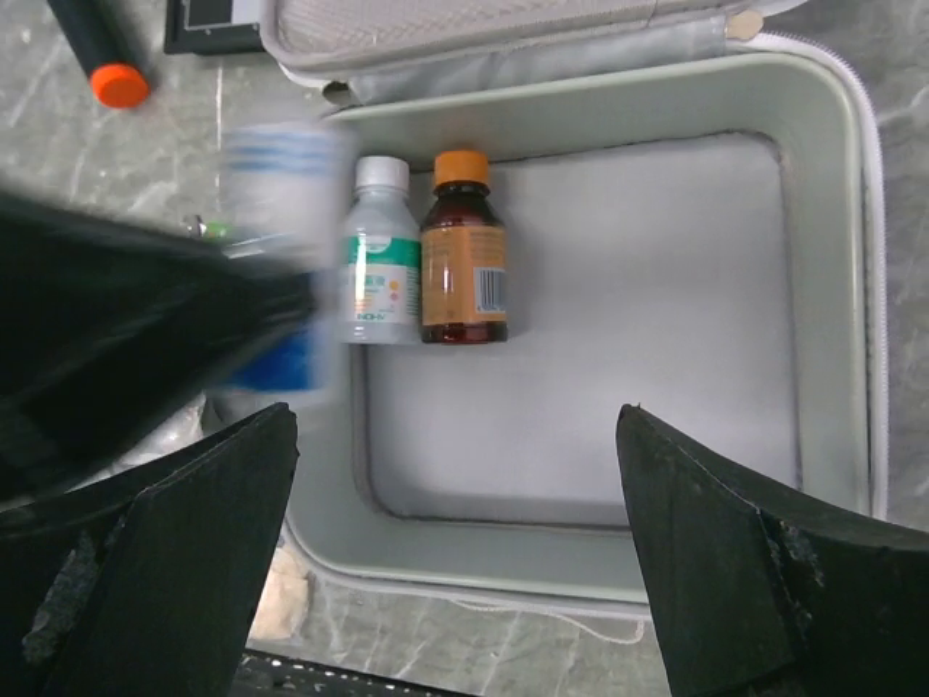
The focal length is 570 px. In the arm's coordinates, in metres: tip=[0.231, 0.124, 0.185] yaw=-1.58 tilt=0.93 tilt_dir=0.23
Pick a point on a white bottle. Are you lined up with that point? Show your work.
White bottle: pixel (379, 296)
Spot straight below the gripper: (563, 384)
Error right in the picture ≈ -0.087 m
Error up in the picture ≈ 0.047 m
Picture right, in the arm's axes = (cos(yaw), sin(yaw)) = (cos(-1.58), sin(-1.58)) = (-0.009, -1.000)
Picture up, in the arm's axes = (-sin(yaw), cos(yaw)) = (1.000, -0.009)
Move = error right · picture right + error up · picture up = -0.087 · (-0.009, -1.000) + 0.047 · (1.000, -0.009) = (0.048, 0.087) m
Goal = tip + move = (0.231, 0.124) + (0.048, 0.087) = (0.279, 0.211) m
Distance to move = √(0.048² + 0.087²) = 0.099 m
Lined up (within 0.02 m)? 0.099 ≥ 0.02, so no
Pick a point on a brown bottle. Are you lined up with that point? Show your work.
Brown bottle: pixel (462, 231)
Spot straight below the gripper: (563, 384)
Error right in the picture ≈ -0.042 m
Error up in the picture ≈ 0.078 m
Picture right, in the arm's axes = (cos(yaw), sin(yaw)) = (cos(-1.58), sin(-1.58)) = (-0.009, -1.000)
Picture up, in the arm's axes = (-sin(yaw), cos(yaw)) = (1.000, -0.009)
Move = error right · picture right + error up · picture up = -0.042 · (-0.009, -1.000) + 0.078 · (1.000, -0.009) = (0.078, 0.041) m
Goal = tip + move = (0.231, 0.124) + (0.078, 0.041) = (0.309, 0.165) m
Distance to move = √(0.078² + 0.041²) = 0.088 m
Lined up (within 0.02 m)? 0.088 ≥ 0.02, so no
